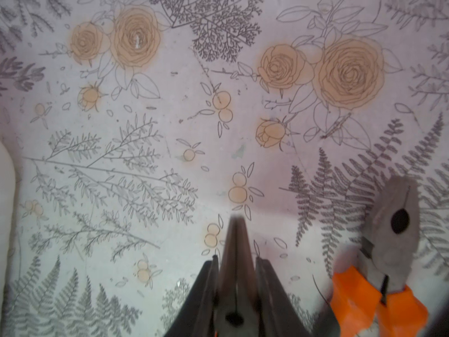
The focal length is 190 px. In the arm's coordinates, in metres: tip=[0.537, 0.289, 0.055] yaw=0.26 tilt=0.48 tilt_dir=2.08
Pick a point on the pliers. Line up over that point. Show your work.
Pliers: pixel (371, 290)
Going straight down, the gripper lands at: (235, 273)
Gap right in the image ≈ 0.073 m
Gap up in the image ≈ -0.013 m
Image right, in the arm's axes = (cos(yaw), sin(yaw)) = (cos(0.26), sin(0.26)) = (0.966, 0.257)
Image up, in the arm's axes = (-sin(yaw), cos(yaw)) = (-0.257, 0.966)
Move = gap right × image right + gap up × image up = 0.073 × (0.966, 0.257) + (-0.013) × (-0.257, 0.966) = (0.074, 0.006) m
New position = tip + move = (0.537, 0.289) + (0.074, 0.006) = (0.611, 0.295) m
Distance to move = √(0.074² + 0.006²) = 0.074 m
Already lined up (within 0.02 m)? 0.074 ≥ 0.02, so no
